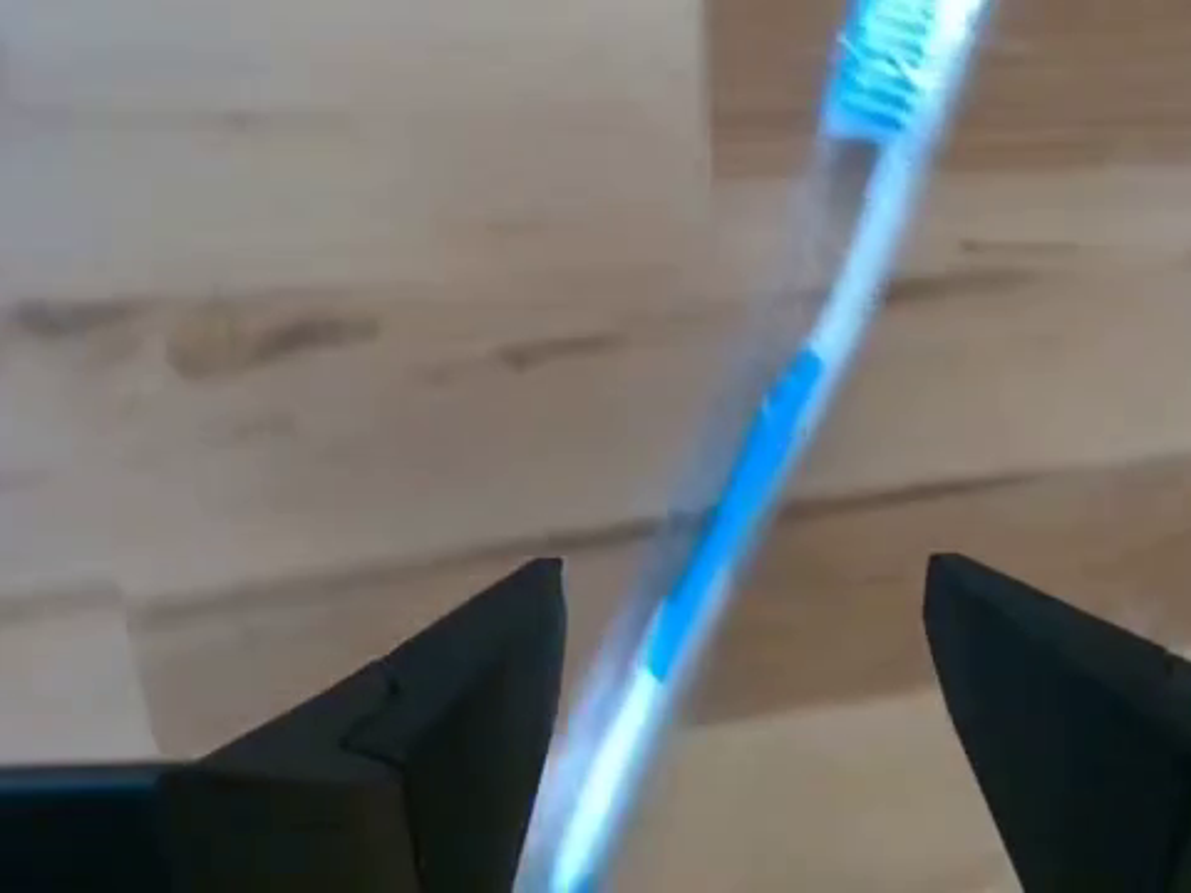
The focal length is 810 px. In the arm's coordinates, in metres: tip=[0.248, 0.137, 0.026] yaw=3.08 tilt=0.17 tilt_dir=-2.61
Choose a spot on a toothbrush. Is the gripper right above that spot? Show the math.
Toothbrush: at (906, 38)
Spot straight below the gripper: (713, 500)
Error right in the image ≈ 0.030 m
Error up in the image ≈ 0.076 m
Image right, in the arm's axes = (cos(yaw), sin(yaw)) = (cos(3.08), sin(3.08)) = (-0.998, 0.062)
Image up, in the arm's axes = (-sin(yaw), cos(yaw)) = (-0.062, -0.998)
Move = error right × image right + error up × image up = 0.030 × (-0.998, 0.062) + 0.076 × (-0.062, -0.998) = (-0.035, -0.074) m
Goal = tip + move = (0.248, 0.137) + (-0.035, -0.074) = (0.213, 0.063) m
Distance to move = √((-0.035)² + (-0.074)²) = 0.082 m
Lined up (within 0.02 m)? 0.082 ≥ 0.02, so no
